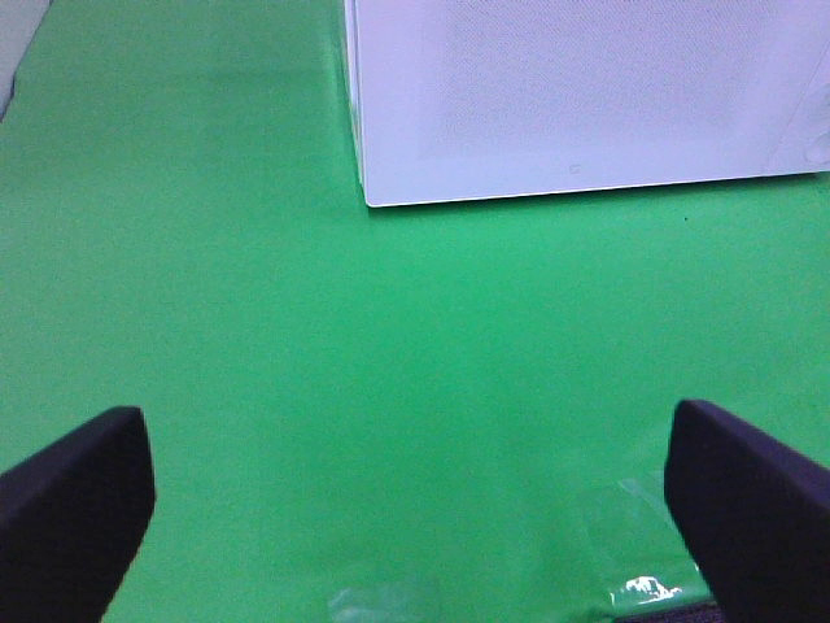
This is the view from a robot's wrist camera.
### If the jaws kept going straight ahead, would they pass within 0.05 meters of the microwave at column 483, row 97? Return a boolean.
False

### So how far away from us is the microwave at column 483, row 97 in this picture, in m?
About 0.473 meters.

